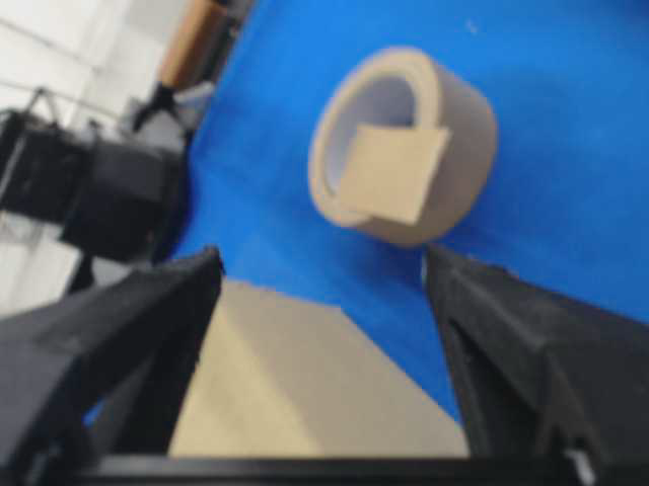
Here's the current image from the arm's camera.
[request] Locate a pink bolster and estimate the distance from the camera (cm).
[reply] I don't see the pink bolster anywhere in the frame.
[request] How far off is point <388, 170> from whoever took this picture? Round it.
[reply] around 32 centimeters
